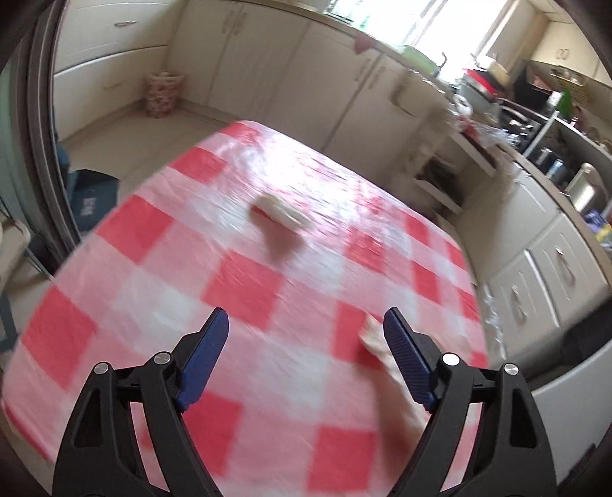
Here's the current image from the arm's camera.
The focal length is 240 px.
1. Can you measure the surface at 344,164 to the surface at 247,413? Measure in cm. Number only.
125.8
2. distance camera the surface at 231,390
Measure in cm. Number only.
12.7
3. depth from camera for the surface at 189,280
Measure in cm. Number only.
16.1
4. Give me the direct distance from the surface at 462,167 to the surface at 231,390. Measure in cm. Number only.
139.9
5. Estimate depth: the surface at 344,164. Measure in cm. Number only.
121.6
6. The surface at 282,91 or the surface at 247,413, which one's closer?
surface at 247,413
